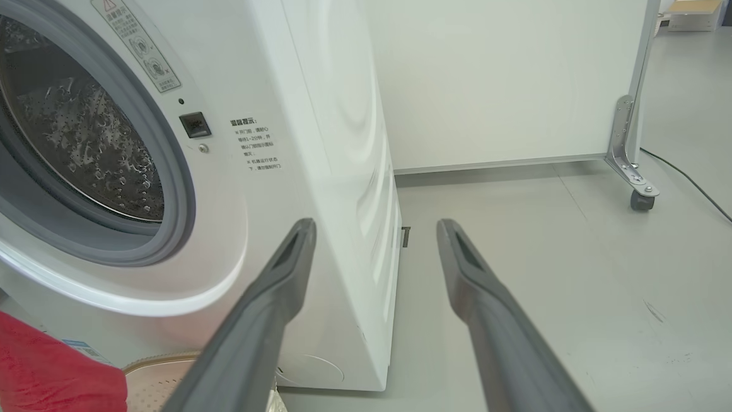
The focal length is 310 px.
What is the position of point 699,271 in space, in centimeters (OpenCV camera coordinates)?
(55.8, 11.0, 50.0)

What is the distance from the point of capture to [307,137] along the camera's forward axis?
0.761 ft

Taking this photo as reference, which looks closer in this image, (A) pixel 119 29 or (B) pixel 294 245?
(B) pixel 294 245

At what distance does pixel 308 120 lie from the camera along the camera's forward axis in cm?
23.7

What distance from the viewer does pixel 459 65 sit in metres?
0.669

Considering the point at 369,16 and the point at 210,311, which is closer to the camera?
the point at 210,311

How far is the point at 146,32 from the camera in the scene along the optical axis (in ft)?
0.655

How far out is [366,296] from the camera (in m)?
0.361

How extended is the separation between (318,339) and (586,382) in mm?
362

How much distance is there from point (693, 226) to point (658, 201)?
90mm

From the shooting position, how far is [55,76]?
0.346 meters

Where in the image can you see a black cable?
[711, 200]

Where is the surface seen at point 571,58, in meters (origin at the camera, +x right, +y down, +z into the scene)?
(0.426, -0.306, 0.628)

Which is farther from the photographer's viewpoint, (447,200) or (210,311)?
(447,200)

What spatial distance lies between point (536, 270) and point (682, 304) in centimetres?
20.8

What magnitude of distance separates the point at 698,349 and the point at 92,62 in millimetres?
747

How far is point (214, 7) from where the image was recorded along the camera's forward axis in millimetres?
176

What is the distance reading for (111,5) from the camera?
0.630 feet
